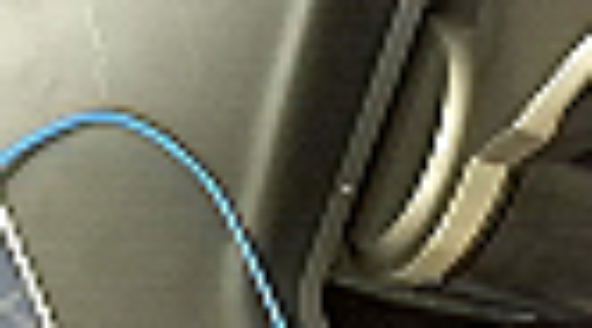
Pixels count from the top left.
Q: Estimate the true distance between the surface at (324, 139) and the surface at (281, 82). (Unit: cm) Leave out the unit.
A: 3.4
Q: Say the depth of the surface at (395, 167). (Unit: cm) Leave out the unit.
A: 26.2
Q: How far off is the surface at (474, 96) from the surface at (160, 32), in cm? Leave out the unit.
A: 13.7
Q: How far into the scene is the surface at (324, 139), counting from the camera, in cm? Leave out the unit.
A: 28.8
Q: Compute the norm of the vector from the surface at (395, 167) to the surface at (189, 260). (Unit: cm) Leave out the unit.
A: 10.7
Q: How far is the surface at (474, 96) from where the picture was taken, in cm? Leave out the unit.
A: 23.4
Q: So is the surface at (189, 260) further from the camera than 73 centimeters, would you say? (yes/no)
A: No.
